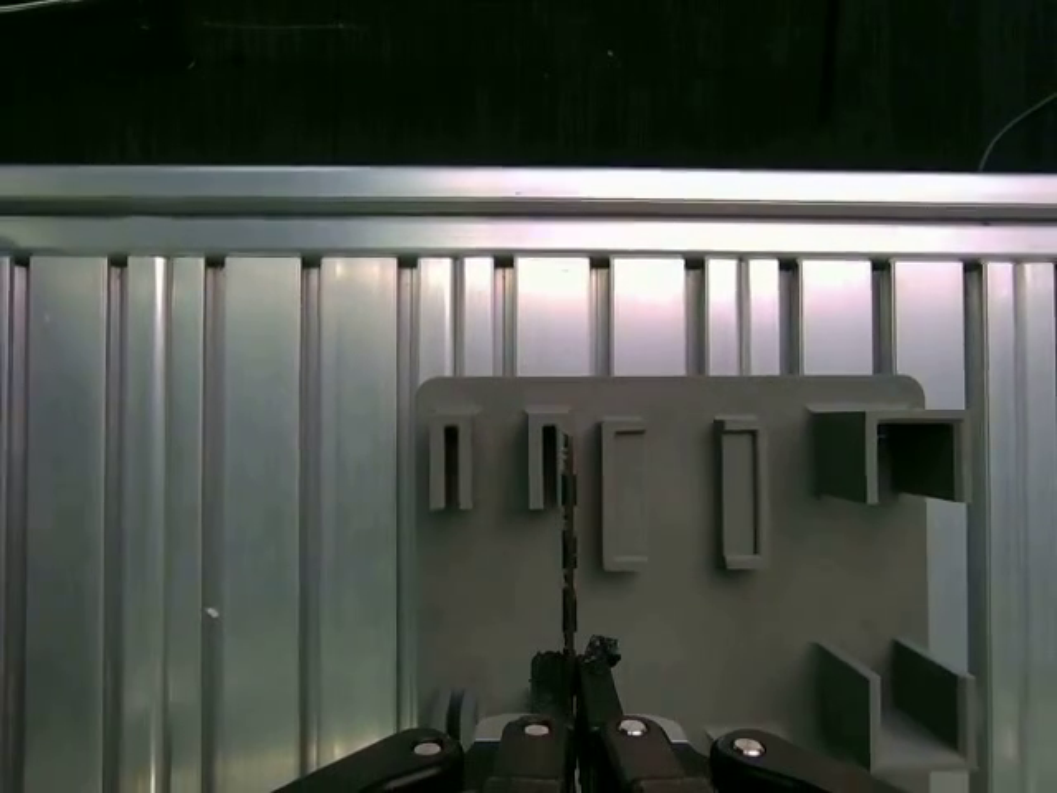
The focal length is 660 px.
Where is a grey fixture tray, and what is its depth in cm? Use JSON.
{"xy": [753, 569], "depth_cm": 25.2}
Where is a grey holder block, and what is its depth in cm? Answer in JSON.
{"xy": [871, 453], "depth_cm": 22.7}
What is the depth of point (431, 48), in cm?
107.4
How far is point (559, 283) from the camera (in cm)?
26.9
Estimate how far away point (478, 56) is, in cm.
107.7
